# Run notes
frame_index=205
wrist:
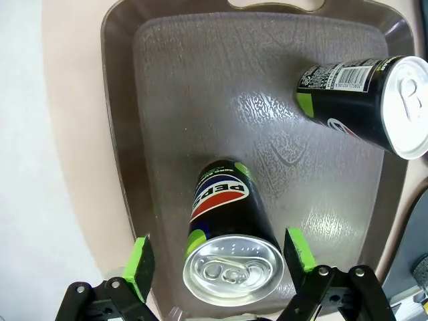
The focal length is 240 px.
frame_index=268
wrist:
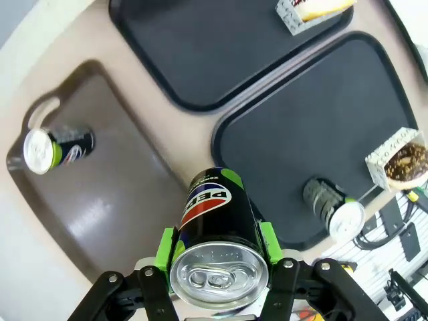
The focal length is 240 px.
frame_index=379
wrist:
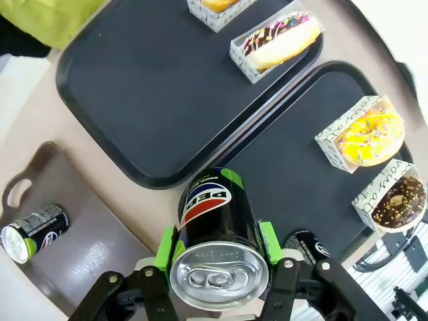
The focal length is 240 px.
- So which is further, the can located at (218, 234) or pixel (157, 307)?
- The can located at (218, 234) is farther.
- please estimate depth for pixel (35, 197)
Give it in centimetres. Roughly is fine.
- It's roughly 33 cm from the lens.
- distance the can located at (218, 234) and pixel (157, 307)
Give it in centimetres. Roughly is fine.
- roughly 5 cm
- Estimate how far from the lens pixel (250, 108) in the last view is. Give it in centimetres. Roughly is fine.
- Approximately 31 cm.
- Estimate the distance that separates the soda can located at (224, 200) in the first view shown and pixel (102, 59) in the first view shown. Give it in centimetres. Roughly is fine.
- Somewhere around 14 cm.
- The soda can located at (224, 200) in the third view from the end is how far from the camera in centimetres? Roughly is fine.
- Looks like 14 cm.
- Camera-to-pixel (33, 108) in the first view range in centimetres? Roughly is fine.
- About 20 cm.
